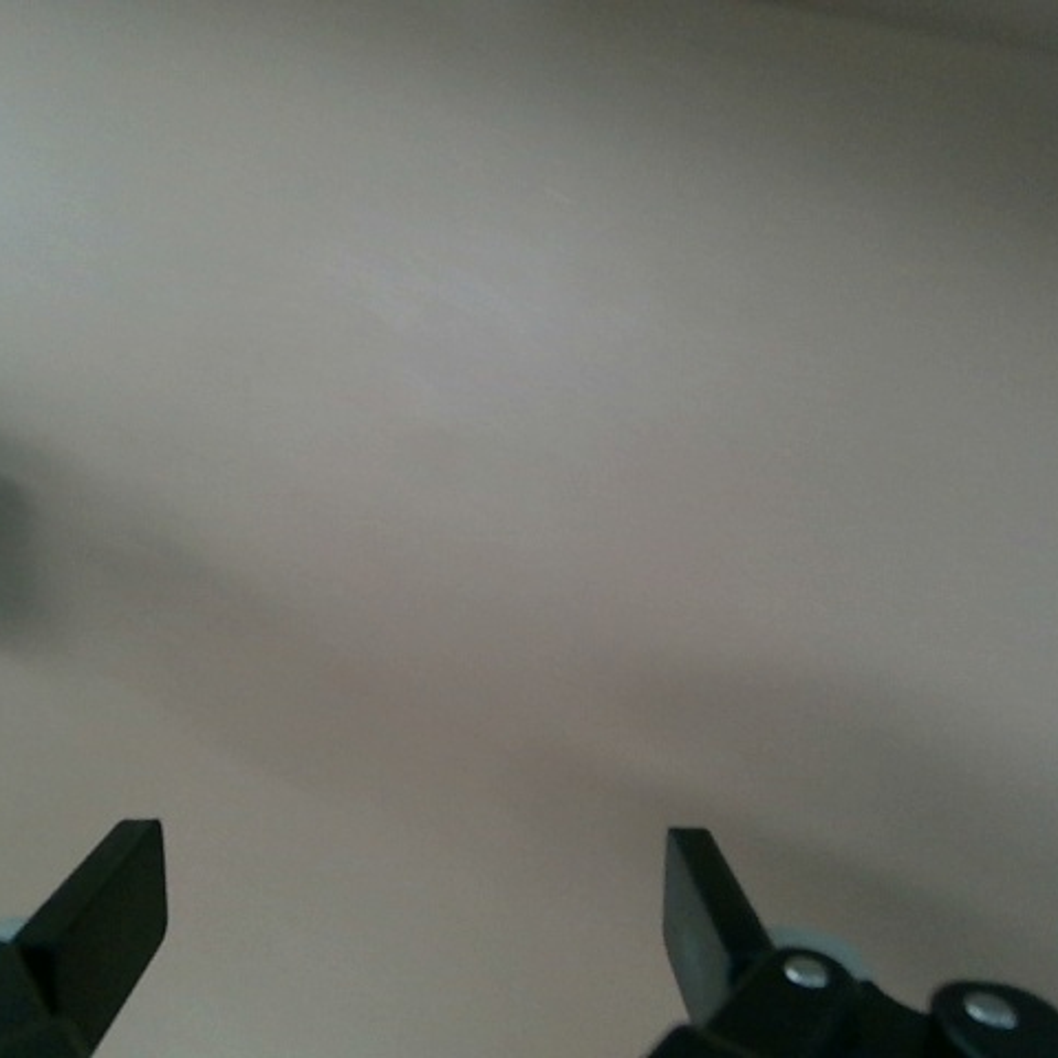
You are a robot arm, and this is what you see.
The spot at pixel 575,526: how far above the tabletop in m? 0.000 meters.
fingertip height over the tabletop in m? 0.311 meters.
